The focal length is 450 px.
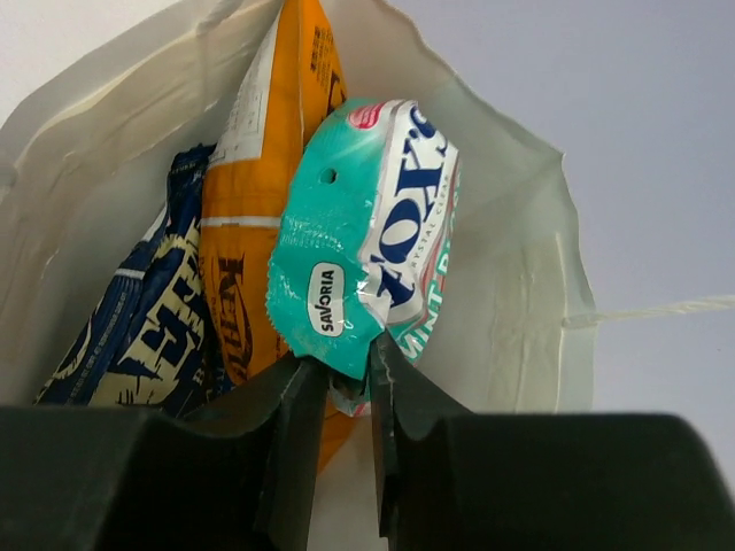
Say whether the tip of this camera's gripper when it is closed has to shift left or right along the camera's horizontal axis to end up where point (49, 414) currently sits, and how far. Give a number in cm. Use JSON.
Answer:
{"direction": "left", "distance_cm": 1.8}

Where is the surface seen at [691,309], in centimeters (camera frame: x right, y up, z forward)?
(21.7, -1.8, 29.7)

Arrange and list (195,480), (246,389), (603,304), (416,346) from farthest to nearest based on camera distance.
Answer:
(603,304)
(416,346)
(246,389)
(195,480)

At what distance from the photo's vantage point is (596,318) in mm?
360

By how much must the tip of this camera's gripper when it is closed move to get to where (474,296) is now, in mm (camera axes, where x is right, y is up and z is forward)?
(57, 10, 66)

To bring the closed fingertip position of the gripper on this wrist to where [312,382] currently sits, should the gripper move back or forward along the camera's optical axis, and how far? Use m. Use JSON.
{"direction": "back", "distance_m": 0.043}

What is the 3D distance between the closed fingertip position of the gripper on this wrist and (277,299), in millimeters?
37

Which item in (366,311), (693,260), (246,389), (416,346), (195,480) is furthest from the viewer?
(693,260)

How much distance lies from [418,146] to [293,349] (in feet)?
0.216

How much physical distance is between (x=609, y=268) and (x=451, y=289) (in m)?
0.169

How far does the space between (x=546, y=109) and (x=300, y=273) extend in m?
0.248

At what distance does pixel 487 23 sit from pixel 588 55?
0.230 feet

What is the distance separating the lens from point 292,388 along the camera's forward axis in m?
0.090

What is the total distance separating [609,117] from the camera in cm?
26.8

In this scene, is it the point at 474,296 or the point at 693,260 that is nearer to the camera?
the point at 474,296

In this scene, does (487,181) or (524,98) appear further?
(524,98)

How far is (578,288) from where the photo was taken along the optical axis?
1.170ft

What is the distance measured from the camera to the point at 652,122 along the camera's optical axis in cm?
25.1

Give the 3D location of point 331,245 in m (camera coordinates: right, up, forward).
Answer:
(-0.010, 0.010, 0.118)

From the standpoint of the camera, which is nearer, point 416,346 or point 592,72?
point 416,346

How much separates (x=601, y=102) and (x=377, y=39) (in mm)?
163

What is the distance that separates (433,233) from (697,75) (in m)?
0.197

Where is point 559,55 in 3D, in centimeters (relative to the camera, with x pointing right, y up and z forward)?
(11.5, 13.6, 26.7)

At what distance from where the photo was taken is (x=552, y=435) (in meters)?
0.033

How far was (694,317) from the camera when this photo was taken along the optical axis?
29.9cm

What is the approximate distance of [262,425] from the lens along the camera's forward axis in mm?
65

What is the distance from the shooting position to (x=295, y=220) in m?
0.121
